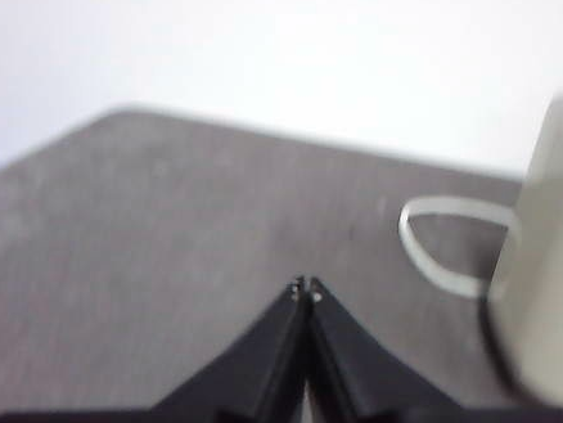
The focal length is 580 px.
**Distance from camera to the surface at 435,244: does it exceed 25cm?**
yes

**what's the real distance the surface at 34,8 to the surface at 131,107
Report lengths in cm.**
My estimate is 17.0cm.

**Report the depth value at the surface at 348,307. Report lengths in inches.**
Depth: 16.9in.

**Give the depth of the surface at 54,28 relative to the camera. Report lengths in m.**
About 0.760m.

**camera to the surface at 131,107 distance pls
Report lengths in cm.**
I'd estimate 80.0cm.

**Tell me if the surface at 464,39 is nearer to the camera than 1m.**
yes

